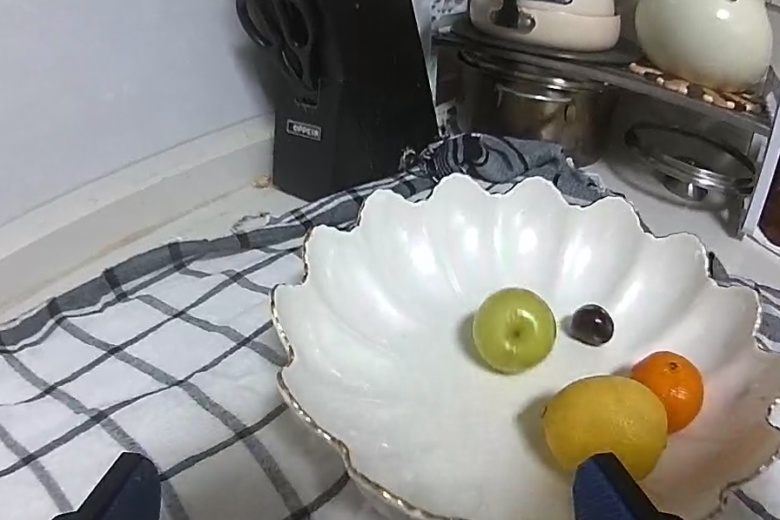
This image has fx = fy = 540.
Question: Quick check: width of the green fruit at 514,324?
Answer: ~0.05 m

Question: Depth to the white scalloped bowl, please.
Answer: ~0.28 m

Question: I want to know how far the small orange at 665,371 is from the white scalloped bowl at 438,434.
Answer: ~0.13 m

